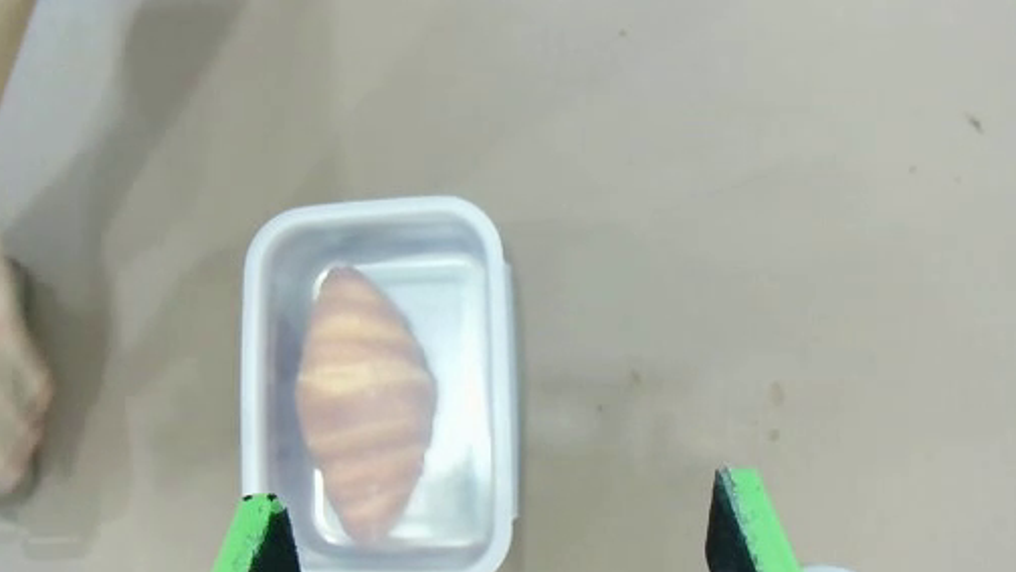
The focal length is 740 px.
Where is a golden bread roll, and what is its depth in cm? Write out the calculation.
Position in the image: (364, 385)
Endpoints: (344, 528), (383, 293)
Span in the image = sqrt((383 - 344)^2 + (528 - 293)^2) = 238 px
Real span ≈ 12.5 cm
Depth = focal length * real span / span in the image = 740 * 12.5 / 238 = 38.9 cm
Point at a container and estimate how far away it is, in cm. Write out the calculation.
Position in the image: (429, 249)
Endpoints: (241, 399), (513, 393)
Span in the image = sqrt((513 - 241)^2 + (399 - 393)^2) = 272 px
Real span ≈ 13.7 cm
Depth = focal length * real span / span in the image = 740 * 13.7 / 272 = 37.3 cm
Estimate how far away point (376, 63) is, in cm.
43.3
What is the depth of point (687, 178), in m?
0.40
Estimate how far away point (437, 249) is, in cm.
40.0
